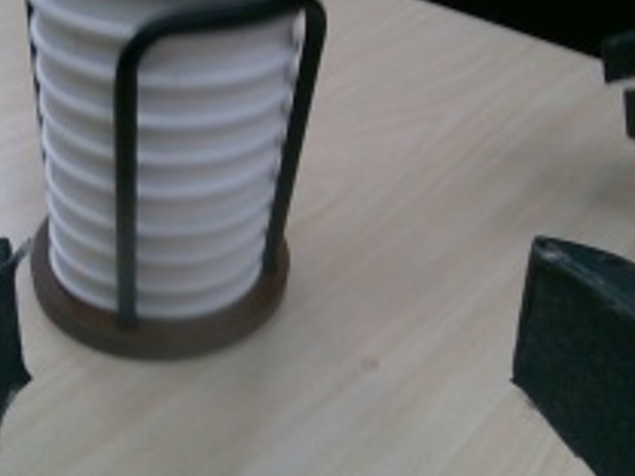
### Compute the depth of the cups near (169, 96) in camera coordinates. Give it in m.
It's 0.184 m away.

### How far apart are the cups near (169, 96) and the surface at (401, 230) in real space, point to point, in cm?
That's roughly 17.0 cm.

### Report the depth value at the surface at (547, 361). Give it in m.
Its depth is about 0.096 m.

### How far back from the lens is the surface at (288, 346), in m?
Roughly 0.258 m.

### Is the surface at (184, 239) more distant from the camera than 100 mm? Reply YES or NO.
YES

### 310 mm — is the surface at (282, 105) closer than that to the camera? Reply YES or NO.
YES

